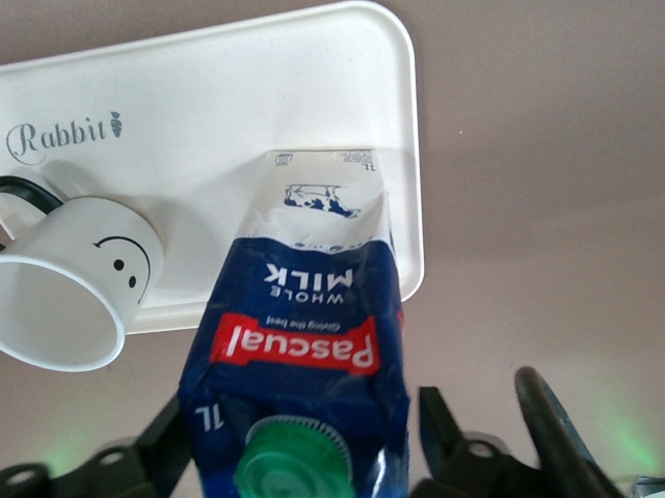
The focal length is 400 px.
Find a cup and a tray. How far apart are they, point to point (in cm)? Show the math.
Cup: at (73, 301), depth ≈ 28.0 cm
Tray: at (209, 104), depth ≈ 25.3 cm
Gap in the image plane ≈ 16.6 cm
Depth gap = 28.0 - 25.3 = 2.7 cm
Total distance = sqrt(gap in the image plane^2 + depth gap^2) = sqrt(16.6^2 + 2.7^2) = 16.8 cm
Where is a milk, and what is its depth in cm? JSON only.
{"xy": [302, 343], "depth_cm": 13.6}
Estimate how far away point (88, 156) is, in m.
0.273
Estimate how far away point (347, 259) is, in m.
0.173
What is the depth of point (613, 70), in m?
0.242
